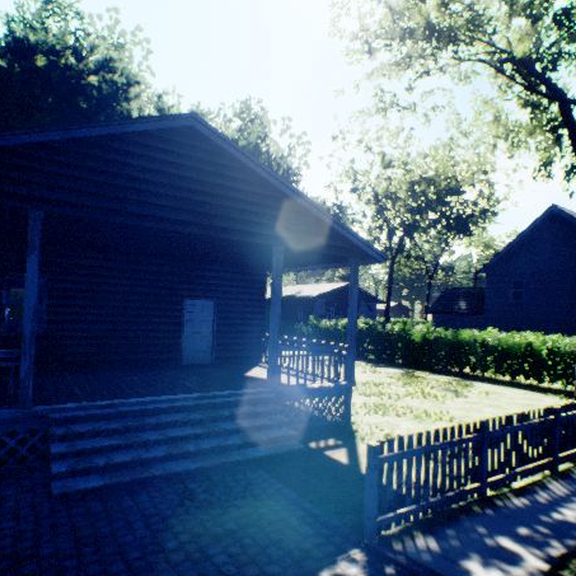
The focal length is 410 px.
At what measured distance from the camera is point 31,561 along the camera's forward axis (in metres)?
4.48

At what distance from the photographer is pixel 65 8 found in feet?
129

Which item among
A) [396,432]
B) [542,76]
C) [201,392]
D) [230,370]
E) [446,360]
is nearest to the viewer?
[201,392]

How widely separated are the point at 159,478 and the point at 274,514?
7.35ft

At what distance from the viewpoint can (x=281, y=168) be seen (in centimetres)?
4520

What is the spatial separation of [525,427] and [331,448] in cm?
380

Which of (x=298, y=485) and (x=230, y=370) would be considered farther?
(x=230, y=370)

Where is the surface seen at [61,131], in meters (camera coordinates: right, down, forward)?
(-3.77, -2.59, 6.91)

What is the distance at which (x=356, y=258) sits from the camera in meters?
11.2

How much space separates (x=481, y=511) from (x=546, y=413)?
3.03 m

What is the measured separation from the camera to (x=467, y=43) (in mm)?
17973

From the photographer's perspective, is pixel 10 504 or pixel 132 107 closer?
pixel 10 504

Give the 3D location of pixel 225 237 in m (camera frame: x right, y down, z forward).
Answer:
(-1.38, -1.11, 9.08)

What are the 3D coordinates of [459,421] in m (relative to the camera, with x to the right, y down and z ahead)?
(4.83, 3.77, 11.26)

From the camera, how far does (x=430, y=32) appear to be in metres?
15.5

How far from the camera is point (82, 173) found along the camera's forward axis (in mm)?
7534

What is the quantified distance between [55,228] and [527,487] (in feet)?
34.0

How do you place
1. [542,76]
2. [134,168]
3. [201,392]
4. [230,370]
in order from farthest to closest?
1. [542,76]
2. [230,370]
3. [201,392]
4. [134,168]

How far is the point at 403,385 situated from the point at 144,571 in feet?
46.4

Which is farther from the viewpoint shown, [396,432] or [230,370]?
[230,370]

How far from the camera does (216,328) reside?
46.8 feet

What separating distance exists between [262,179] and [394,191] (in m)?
46.2

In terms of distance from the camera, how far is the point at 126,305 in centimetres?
1263
